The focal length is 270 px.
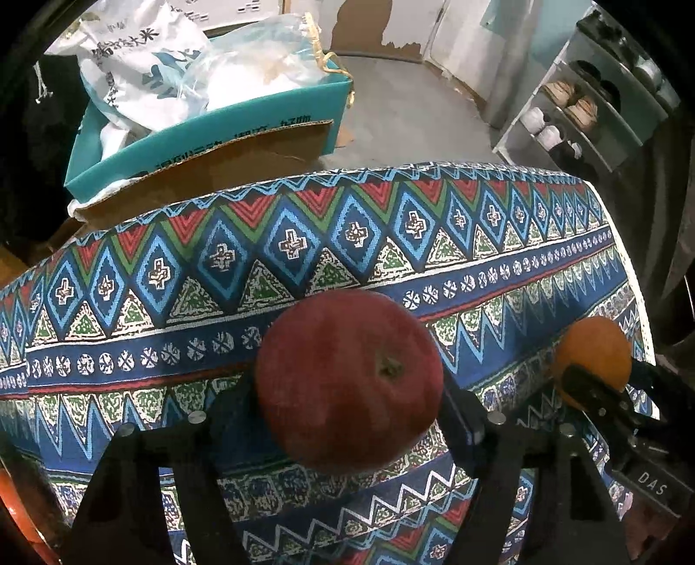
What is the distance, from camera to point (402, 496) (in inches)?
4.46

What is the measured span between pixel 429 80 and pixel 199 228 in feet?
4.916

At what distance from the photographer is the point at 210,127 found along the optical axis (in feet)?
0.673

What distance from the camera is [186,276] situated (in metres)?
0.117

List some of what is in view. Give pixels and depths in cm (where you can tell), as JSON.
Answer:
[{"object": "dark red apple", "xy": [348, 378], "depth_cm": 7.1}, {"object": "shoe rack", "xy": [587, 109]}, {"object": "patterned tablecloth", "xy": [304, 244], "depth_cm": 13.4}, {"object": "teal cardboard box", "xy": [209, 131], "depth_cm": 20.8}]

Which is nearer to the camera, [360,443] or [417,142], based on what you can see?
[360,443]

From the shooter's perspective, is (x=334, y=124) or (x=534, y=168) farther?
(x=334, y=124)

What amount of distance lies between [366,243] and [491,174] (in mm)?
132

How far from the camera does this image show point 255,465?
104 mm

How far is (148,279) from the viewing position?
11.1cm

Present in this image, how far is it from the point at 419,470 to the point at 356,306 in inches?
4.23

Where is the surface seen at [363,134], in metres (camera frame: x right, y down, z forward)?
(0.055, -0.496, 0.728)

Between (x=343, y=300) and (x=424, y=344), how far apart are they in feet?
0.102

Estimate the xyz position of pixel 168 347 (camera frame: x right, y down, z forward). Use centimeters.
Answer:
(-8.8, 2.7, 10.9)

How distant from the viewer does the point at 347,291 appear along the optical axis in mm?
94

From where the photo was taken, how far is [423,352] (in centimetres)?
8.4

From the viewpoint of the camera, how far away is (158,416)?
9.7 centimetres

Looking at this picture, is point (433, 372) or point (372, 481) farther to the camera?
point (372, 481)
